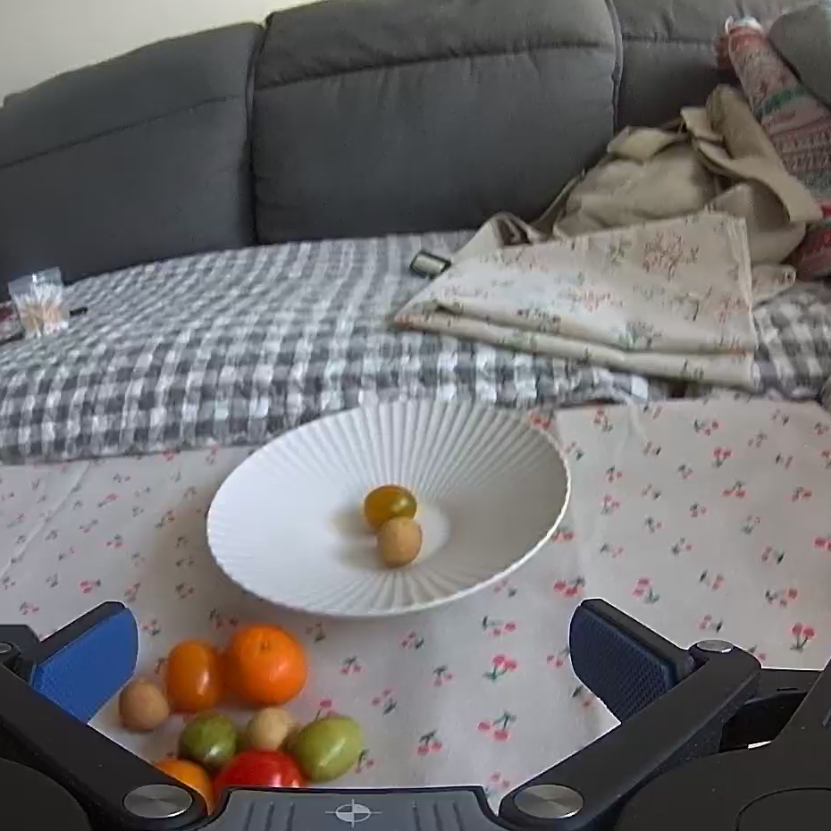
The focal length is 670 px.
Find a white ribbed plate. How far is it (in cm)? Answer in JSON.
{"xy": [287, 528], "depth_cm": 41.4}
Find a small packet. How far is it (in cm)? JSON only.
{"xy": [38, 294], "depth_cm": 75.6}
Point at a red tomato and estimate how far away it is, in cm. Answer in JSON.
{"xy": [252, 769], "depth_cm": 24.5}
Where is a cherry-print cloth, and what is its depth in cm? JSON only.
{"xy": [748, 524], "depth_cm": 34.3}
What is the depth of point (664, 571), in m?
0.338
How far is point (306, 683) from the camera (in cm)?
31.3
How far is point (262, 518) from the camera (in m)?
0.414
